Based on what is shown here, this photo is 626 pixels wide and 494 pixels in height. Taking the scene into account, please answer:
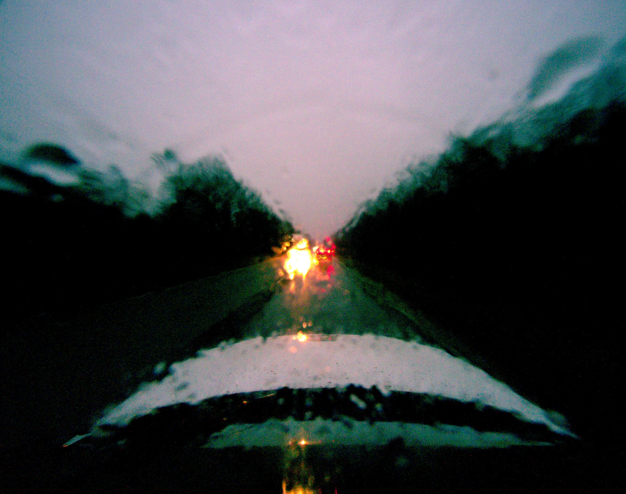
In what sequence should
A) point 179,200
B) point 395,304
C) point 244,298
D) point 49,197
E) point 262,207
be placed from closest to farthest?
point 395,304
point 244,298
point 49,197
point 179,200
point 262,207

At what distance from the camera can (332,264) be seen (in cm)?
2324

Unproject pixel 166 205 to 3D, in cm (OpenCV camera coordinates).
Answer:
(-1283, -338, 1997)

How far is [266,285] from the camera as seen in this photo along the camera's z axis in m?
9.48

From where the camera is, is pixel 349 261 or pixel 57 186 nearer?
pixel 57 186

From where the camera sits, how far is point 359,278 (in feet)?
37.3

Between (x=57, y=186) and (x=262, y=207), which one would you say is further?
(x=262, y=207)

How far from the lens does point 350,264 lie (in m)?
19.9

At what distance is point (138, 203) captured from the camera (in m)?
13.6

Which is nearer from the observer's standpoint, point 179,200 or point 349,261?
point 179,200

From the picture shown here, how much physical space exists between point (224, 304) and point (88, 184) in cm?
1065

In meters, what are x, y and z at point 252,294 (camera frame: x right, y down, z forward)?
(-2.13, 1.58, 7.73)

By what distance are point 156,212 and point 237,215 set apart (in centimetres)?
1337

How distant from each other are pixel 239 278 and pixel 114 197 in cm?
764

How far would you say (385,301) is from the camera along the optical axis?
6858 mm

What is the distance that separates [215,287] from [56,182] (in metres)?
7.15

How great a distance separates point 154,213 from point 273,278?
36.7 ft

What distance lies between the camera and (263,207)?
36.8 meters

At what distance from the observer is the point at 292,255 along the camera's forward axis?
40.9 m

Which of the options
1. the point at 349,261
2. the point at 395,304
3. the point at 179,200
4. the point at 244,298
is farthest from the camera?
the point at 349,261

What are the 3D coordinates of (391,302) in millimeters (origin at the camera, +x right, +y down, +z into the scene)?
(2060, 1572, 6526)

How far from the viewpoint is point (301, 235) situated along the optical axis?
4260cm

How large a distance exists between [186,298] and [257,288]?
2.38m
